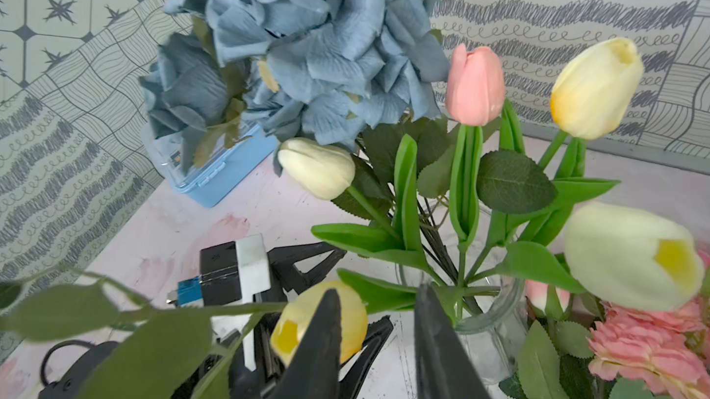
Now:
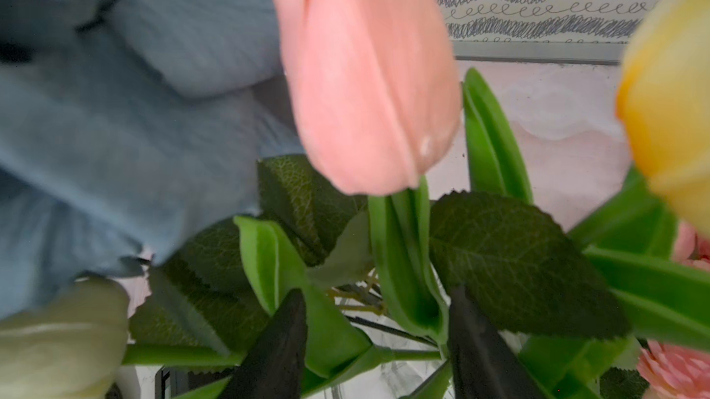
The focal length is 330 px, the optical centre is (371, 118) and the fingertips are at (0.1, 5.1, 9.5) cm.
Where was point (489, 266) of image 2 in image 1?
[500, 186]
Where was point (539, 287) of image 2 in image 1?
[523, 191]
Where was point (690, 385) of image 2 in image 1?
[614, 337]
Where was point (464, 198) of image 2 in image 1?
[495, 153]
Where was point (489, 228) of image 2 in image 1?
[505, 166]
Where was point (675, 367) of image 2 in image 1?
[608, 329]
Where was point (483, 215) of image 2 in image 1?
[502, 161]
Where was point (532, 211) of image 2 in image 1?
[524, 158]
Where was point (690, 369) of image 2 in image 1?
[616, 329]
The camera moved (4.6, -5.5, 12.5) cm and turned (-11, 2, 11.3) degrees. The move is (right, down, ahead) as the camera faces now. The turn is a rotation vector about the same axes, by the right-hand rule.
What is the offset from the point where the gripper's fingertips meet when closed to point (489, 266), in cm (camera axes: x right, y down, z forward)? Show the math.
Same point in image 1: (500, 186)
Lens distortion: small
With the camera's turn undone = (500, 186) rotated by (11, -2, -11.3) degrees = (490, 97)
Disparity in y = 97 − 266 = -169 px
Pixels from centre = 97 − 118 = -21 px
Depth = (focal length × move down − pixels from centre × move ahead) ÷ disparity = (330 × (-5.5) − (-21) × 12.5) ÷ (-169) = (-1815 − (-262.5)) ÷ (-169) = -1552.5 ÷ (-169) = 9.2 cm
Right of the camera ≈ 3.3 cm
Down from the camera ≈ 3.9 cm
From the fingertips = (right, down, depth) − fingertips = (3.3, 3.9, 9.2) − (0.1, 5.1, 9.5) = (3.2, -1.2, -0.3) cm
Between the fingers? maybe
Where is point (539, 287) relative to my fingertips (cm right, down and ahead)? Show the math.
Same point in image 1: (523, 191)
Lens distortion: small
With the camera's turn undone = (523, 191) rotated by (11, -2, -11.3) degrees = (512, 97)
Disparity in y = 97 − 287 = -190 px
Pixels from centre = 97 − 118 = -21 px
Depth = (focal length × move down − pixels from centre × move ahead) ÷ disparity = (330 × (-5.5) − (-21) × 12.5) ÷ (-190) = (-1815 − (-262.5)) ÷ (-190) = -1552.5 ÷ (-190) = 8.2 cm
Right of the camera ≈ 4.2 cm
Down from the camera ≈ 3.9 cm
From the fingertips = (right, down, depth) − fingertips = (4.2, 3.9, 8.2) − (0.1, 5.1, 9.5) = (4.1, -1.2, -1.3) cm
Between the fingers? maybe
